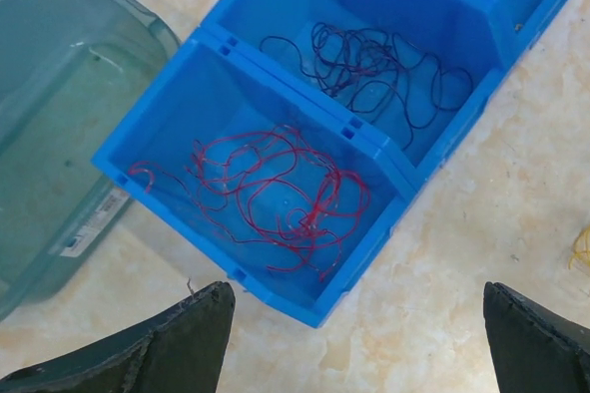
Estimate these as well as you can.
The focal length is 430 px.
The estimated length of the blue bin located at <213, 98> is 9.7 in.
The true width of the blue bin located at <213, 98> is 5.9 in.
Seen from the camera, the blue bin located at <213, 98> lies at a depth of 16.9 in.
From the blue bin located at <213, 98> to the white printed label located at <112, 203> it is 5.7 in.
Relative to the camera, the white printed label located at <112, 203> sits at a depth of 16.8 in.
